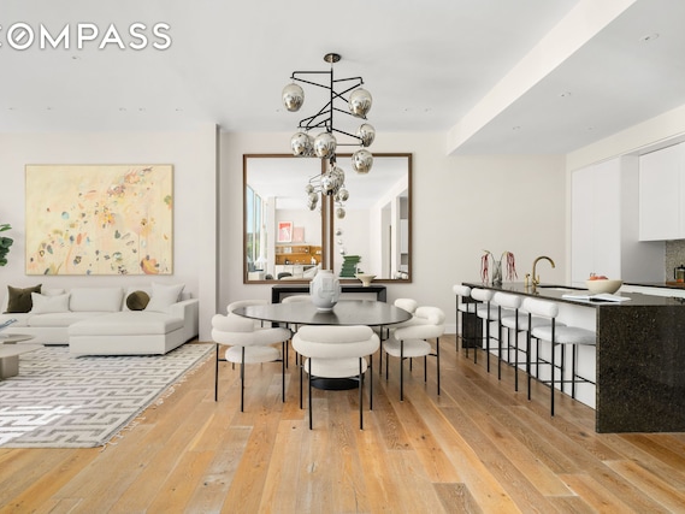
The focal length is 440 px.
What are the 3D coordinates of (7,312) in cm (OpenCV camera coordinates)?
(-449, 74, 582)

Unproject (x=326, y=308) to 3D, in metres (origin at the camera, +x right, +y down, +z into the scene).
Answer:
(-0.14, 0.45, 3.83)

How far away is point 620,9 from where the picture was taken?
283 cm

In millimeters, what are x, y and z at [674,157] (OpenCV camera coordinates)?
(3721, -1119, 4908)

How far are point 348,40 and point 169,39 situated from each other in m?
1.56

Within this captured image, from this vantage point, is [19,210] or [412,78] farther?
[19,210]

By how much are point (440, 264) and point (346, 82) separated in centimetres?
311

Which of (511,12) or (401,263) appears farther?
(401,263)

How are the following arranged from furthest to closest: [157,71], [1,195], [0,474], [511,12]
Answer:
[1,195] → [157,71] → [511,12] → [0,474]

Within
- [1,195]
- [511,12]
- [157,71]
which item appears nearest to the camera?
[511,12]

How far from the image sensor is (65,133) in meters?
6.48

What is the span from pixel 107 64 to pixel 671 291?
6360mm

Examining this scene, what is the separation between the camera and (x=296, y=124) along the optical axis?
20.2ft

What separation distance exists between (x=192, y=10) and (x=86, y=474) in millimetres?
3240

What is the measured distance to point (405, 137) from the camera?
6.60m

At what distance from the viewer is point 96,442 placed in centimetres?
271

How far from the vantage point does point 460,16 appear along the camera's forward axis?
11.2ft

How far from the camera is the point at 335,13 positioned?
3381 mm

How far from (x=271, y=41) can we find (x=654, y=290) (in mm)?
4870

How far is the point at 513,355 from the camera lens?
4743mm

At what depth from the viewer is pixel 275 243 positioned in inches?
256

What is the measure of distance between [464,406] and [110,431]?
2548 mm

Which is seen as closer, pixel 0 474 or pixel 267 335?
pixel 0 474
